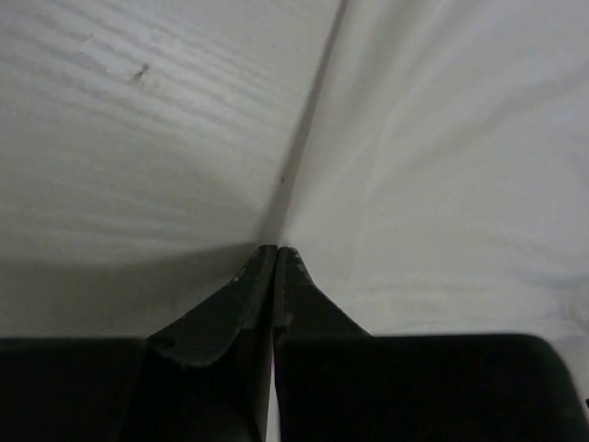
Which is the closer of the two, pixel (x=513, y=381) or pixel (x=428, y=329)? Answer in a sentence.
The nearer one is pixel (x=513, y=381).

Am I right that pixel (x=454, y=56) is closer to the camera than pixel (x=257, y=190), or not?
no

depth from camera for pixel (x=375, y=139)
Use cm. Answer in a sentence.
I'd say 17.7 cm.

Depth to pixel (x=294, y=265), please. Use cm. Answer in a sentence.
Pixel (x=294, y=265) sits about 12.2 cm away.

the depth at pixel (x=455, y=116)? Use cm. Tell me briefly.
About 20.8 cm from the camera.

